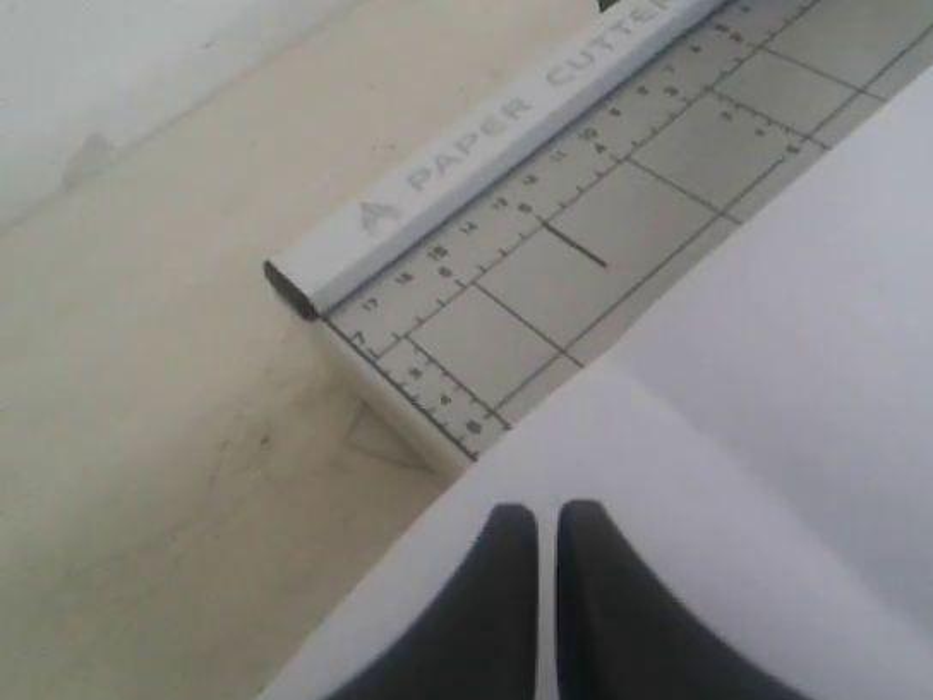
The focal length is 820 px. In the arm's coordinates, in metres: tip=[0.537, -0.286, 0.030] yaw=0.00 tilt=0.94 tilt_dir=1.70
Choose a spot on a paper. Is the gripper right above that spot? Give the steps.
Paper: pixel (841, 438)
Where the gripper would land: (556, 621)
Offset right in the picture ≈ 0.053 m
Offset up in the picture ≈ 0.031 m
Picture right, in the arm's axes = (cos(yaw), sin(yaw)) = (cos(0.00), sin(0.00)) = (1.000, 0.000)
Picture up, in the arm's axes = (-sin(yaw), cos(yaw)) = (0.000, 1.000)
Move = offset right × picture right + offset up × picture up = 0.053 × (1.000, 0.000) + 0.031 × (0.000, 1.000) = (0.053, 0.031) m
Target = tip + move = (0.537, -0.286) + (0.053, 0.031) = (0.590, -0.255) m
Length of the move = √(0.053² + 0.031²) = 0.061 m
Lined up (within 0.02 m)? 0.061 ≥ 0.02, so no
